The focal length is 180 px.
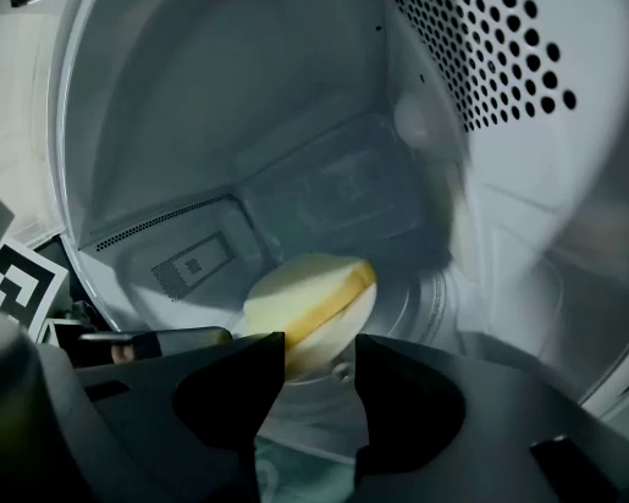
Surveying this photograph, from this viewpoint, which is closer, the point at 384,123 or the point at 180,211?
the point at 384,123

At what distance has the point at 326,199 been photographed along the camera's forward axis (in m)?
0.28

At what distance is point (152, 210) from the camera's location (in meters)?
0.19

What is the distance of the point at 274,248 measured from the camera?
351 mm

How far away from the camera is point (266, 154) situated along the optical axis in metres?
0.25

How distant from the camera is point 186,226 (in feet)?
0.82

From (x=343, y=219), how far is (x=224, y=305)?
22.3 centimetres

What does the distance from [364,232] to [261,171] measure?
0.641 feet

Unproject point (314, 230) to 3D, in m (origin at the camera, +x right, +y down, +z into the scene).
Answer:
(0.000, -0.036, 0.309)

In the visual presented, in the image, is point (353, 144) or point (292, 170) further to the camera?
point (292, 170)

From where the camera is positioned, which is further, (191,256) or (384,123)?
(191,256)

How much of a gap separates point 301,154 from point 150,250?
0.830ft

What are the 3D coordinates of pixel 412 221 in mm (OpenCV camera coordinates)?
(143, -43, 248)

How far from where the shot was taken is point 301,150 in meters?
0.25

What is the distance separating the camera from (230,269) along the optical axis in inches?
11.90

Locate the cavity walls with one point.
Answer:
[484, 39]

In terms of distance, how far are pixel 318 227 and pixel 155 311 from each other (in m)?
0.27

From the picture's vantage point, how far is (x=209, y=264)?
0.28 meters
